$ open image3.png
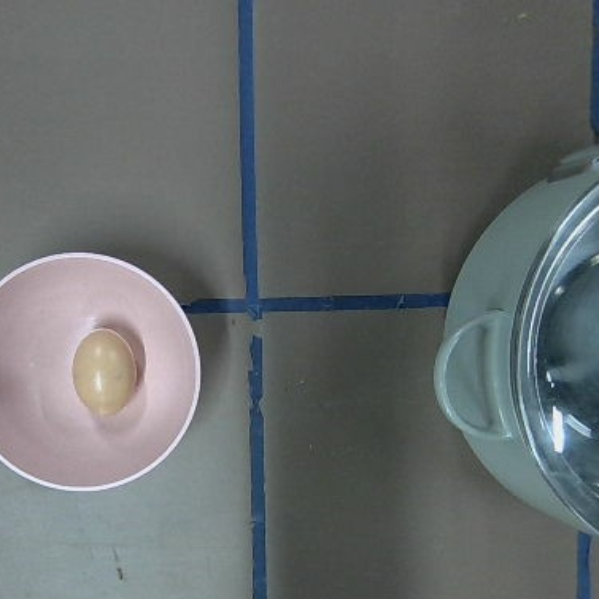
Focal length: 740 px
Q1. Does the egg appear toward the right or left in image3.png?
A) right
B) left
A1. B

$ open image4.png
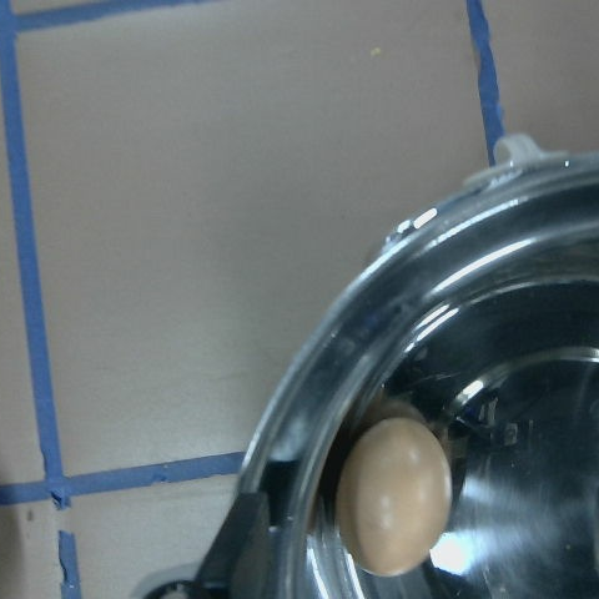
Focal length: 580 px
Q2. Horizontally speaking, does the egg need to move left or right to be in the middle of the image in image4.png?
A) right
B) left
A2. B

